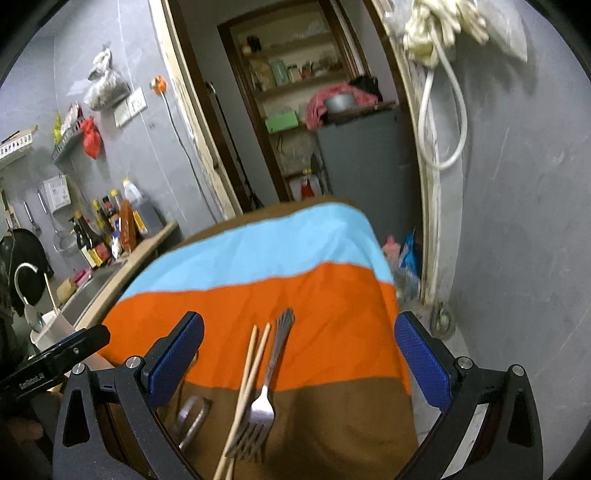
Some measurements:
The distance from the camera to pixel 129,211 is 66.0 centimeters.
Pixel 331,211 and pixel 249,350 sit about 25.9 centimeters from each other.
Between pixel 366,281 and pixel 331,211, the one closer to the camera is pixel 366,281.
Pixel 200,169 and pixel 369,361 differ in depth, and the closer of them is pixel 369,361.
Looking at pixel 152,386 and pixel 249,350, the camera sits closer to pixel 152,386.
